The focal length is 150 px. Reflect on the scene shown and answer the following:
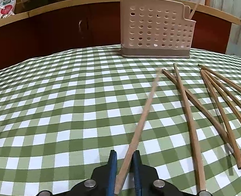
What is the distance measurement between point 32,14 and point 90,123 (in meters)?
0.826

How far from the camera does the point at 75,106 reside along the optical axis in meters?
0.188

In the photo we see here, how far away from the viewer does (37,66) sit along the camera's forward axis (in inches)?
12.89

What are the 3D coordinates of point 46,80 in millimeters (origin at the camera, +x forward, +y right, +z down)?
(255, -138, -36)

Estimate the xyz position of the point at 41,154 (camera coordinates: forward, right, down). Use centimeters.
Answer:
(12.5, -8.0, 5.3)

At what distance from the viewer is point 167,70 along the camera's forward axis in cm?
28.4

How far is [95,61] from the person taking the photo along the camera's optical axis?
32.5cm

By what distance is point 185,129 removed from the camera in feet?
0.498

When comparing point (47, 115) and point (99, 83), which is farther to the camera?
point (99, 83)

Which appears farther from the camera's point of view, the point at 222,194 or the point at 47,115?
the point at 47,115

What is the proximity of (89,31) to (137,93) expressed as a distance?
1.990ft

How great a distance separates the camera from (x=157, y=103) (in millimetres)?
193

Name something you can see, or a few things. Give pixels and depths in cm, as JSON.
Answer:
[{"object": "pink perforated utensil holder", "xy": [155, 30], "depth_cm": 30.5}, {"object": "green checked tablecloth", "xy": [48, 112], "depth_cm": 17.9}]

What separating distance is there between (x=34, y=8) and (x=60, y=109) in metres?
0.927

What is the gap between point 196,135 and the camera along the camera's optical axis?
0.454 ft

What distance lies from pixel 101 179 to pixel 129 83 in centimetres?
17.7

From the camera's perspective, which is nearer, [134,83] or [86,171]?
[86,171]

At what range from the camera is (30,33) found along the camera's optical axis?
2.270ft
